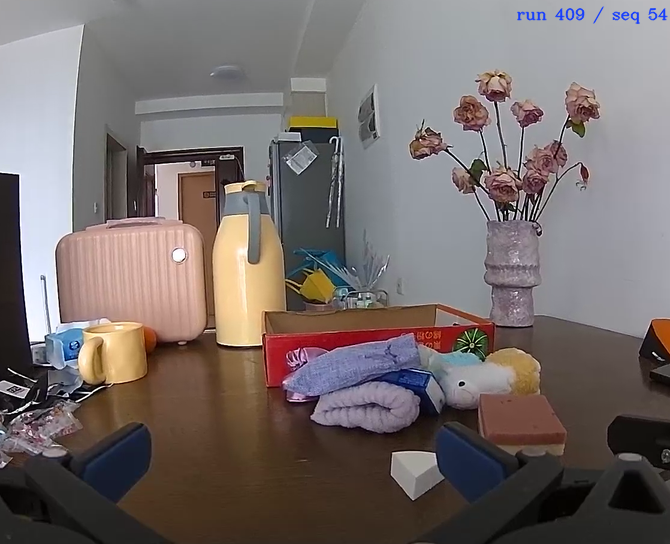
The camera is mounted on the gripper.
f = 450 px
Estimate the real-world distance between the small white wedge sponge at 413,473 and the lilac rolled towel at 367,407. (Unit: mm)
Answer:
130 mm
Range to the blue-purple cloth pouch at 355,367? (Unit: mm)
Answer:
439 mm
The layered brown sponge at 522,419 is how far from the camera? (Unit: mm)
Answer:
355 mm
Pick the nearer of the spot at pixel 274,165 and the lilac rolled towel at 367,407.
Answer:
The lilac rolled towel at 367,407
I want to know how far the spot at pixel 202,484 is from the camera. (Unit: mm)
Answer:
314 mm
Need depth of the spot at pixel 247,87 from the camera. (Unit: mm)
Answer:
4543 mm
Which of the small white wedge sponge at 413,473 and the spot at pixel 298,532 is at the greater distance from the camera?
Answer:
The small white wedge sponge at 413,473
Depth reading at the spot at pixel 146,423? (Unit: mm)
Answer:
435 mm
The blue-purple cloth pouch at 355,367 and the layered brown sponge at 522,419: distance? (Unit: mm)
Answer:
171 mm
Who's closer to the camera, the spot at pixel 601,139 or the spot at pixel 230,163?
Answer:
The spot at pixel 601,139
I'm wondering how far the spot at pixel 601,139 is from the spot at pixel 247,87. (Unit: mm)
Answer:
4311 mm
